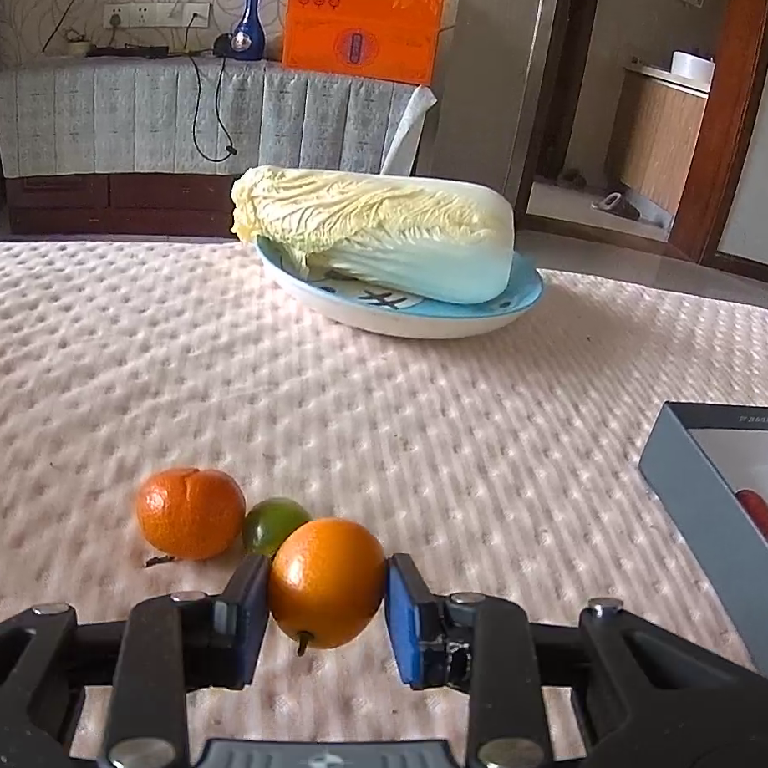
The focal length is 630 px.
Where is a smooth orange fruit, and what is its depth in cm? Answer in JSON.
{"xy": [327, 593], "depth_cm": 12.9}
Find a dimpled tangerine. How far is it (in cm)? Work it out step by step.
Location: (190, 514)
Edges: (134, 509), (243, 519)
Apparent size = √((243 − 134)² + (519 − 509)²) = 109 px
Real size ≈ 4.0 cm
Depth = focal length × real size ÷ apparent size = 630 × 4.0 ÷ 109 = 23.1 cm
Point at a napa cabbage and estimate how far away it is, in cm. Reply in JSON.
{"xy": [381, 230], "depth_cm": 38.4}
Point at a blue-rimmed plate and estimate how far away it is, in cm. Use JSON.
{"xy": [398, 317], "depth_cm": 34.9}
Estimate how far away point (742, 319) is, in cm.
52.3
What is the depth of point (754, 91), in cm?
181.2
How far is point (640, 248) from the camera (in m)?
2.389
